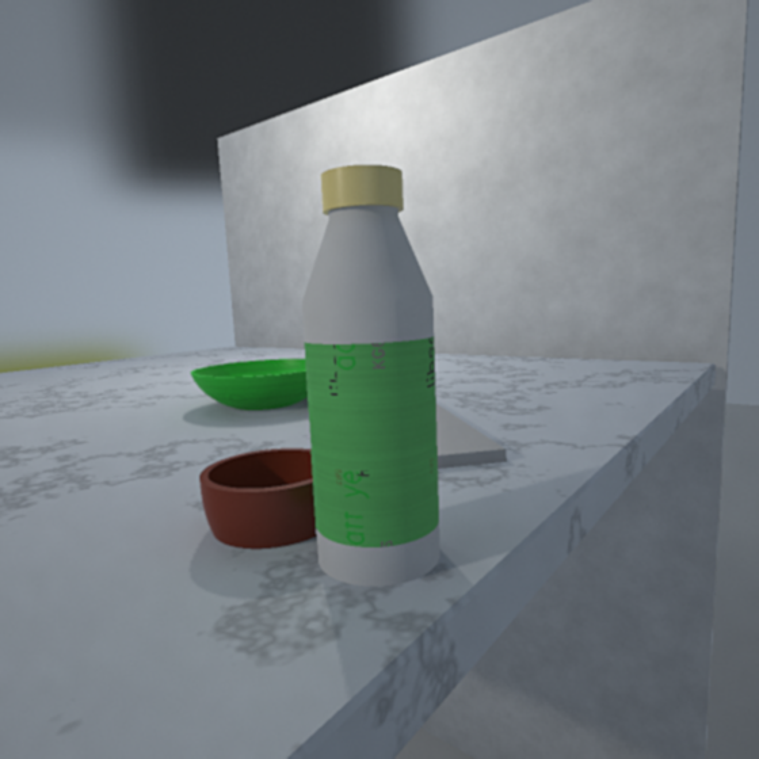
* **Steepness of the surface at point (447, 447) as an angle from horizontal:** 1°
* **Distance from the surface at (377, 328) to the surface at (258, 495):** 9.0 cm
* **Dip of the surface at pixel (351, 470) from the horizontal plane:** 90°
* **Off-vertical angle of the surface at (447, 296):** 0°
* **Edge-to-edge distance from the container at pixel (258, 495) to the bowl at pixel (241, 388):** 20.3 cm
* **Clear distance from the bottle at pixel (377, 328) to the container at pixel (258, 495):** 0.5 cm
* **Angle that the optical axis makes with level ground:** 9°
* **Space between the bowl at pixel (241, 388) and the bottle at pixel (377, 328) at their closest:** 26.0 cm
